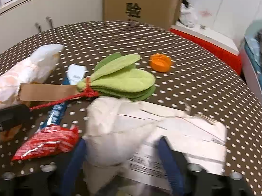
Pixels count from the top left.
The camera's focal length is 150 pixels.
How wide is the orange bottle cap at (160, 62) from the gripper's point of view in millimetres?
32

How distant is the green felt leaf toy at (126, 79) from the brown dotted table at (205, 70) in millimetres?
146

Say which is nearer to the lens: the red wrapper at (47, 143) or the green felt leaf toy at (126, 79).
red wrapper

Of the two, the brown dotted table at (205, 70) and the crumpled white paper bag at (145, 136), which is closest to the camera?
crumpled white paper bag

Tell me how far into the scene the cardboard strip at (47, 92) sits, measured from the camera. Report lengths in millimetres.
125

